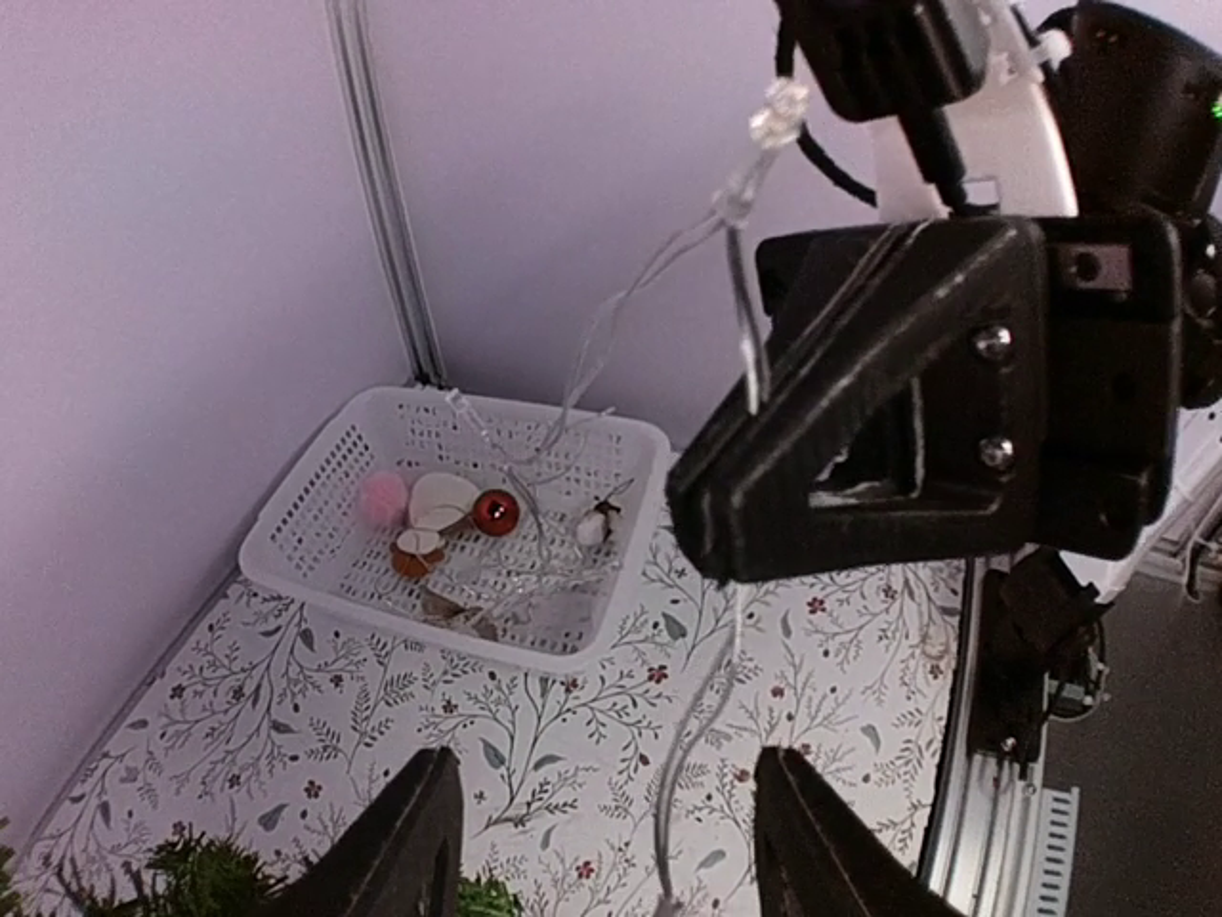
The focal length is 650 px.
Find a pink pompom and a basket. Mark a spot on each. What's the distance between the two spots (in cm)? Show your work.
Pink pompom: at (384, 491), depth ~ 65.0 cm
Basket: at (312, 549), depth ~ 59.4 cm
Gap in the image plane ~ 8.1 cm
Depth gap = 65.0 - 59.4 = 5.6 cm
Straight-line distance = sqrt(gap in the image plane**2 + depth gap**2) = sqrt(8.1**2 + 5.6**2) = 9.8 cm
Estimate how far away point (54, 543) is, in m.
0.433
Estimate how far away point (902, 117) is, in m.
0.111
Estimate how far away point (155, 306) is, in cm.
49.1
